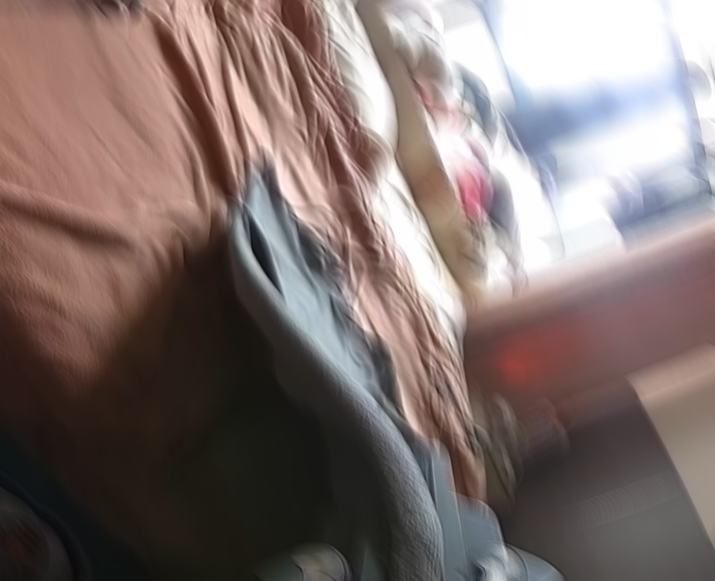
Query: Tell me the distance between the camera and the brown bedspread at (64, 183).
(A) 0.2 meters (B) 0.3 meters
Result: (B)
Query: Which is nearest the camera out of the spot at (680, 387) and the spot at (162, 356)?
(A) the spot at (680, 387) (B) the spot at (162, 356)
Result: (B)
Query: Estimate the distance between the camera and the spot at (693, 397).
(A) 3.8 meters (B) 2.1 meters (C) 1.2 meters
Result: (B)
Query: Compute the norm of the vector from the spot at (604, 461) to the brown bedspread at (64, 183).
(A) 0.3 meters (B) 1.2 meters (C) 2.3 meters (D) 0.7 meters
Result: (C)
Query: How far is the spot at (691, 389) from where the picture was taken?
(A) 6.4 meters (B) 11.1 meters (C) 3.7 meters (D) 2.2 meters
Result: (D)
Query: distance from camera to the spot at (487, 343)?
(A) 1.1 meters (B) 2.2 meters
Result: (B)
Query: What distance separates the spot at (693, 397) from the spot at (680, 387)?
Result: 0.1 meters
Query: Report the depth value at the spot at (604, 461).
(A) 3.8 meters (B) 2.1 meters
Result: (B)
